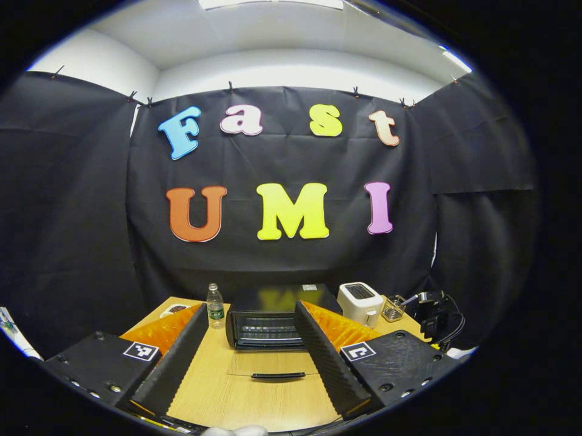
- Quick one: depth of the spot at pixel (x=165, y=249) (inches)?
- It's 31 inches away.
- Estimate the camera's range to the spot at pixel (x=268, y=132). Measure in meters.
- Its depth is about 0.89 meters.
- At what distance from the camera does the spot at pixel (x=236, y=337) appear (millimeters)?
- About 460 millimeters from the camera.
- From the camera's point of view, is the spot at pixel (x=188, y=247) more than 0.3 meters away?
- yes
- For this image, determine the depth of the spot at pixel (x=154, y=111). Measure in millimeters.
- Looks like 768 millimeters.
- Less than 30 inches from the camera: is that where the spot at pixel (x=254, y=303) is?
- yes
